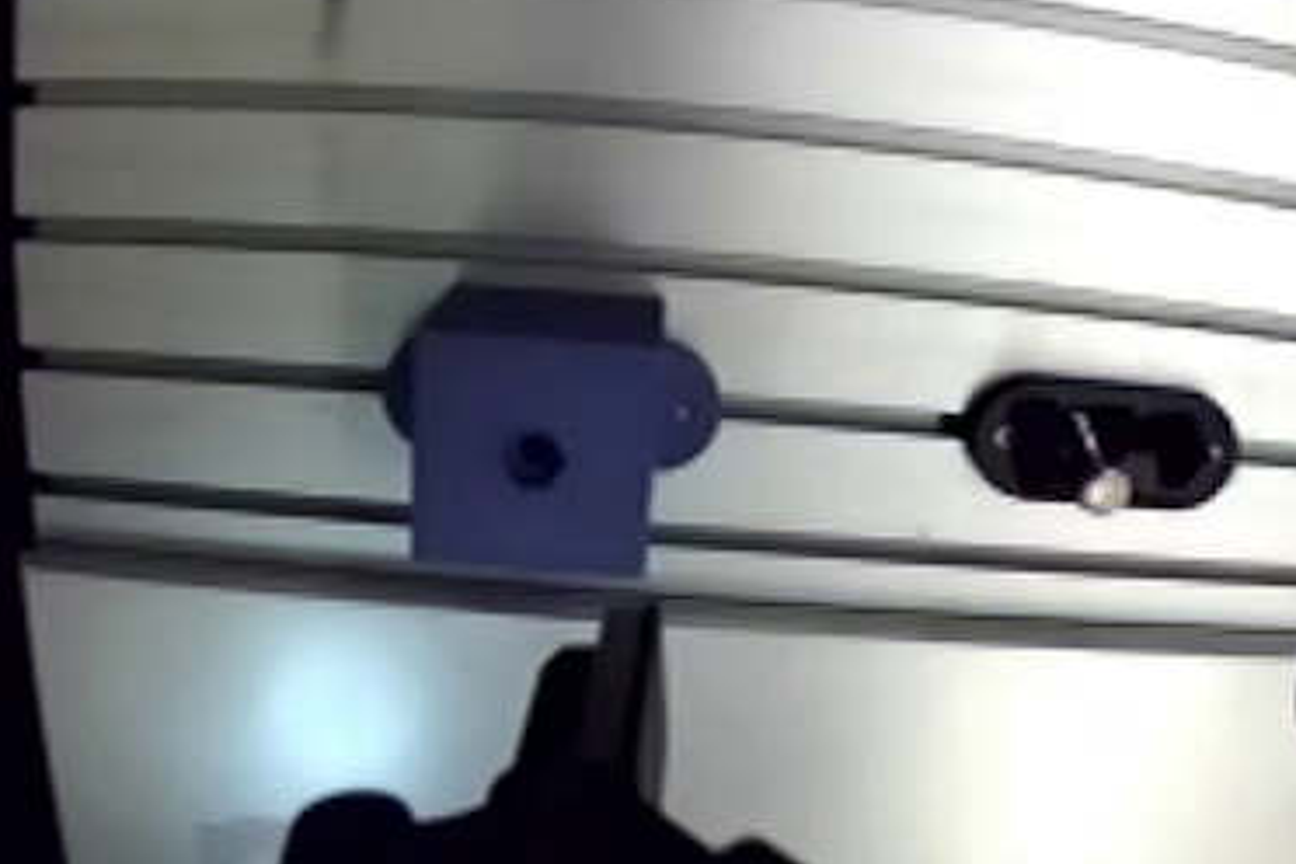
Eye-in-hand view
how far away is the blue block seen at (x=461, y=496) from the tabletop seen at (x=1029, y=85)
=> 235mm
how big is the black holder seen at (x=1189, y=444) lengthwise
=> 111mm
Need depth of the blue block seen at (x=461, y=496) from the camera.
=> 406mm
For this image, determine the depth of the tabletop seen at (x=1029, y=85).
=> 442mm
